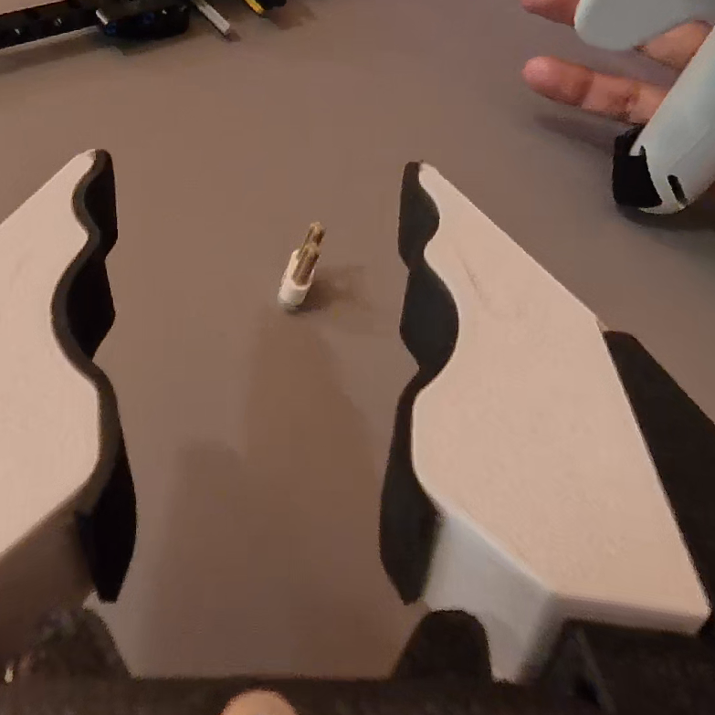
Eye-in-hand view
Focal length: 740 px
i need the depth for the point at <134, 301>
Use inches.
7.9
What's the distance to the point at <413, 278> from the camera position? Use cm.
11.1
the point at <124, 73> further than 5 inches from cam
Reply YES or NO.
YES
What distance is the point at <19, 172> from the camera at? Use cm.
20.9
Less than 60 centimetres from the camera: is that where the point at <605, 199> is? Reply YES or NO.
YES
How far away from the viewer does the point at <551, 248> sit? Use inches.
10.7
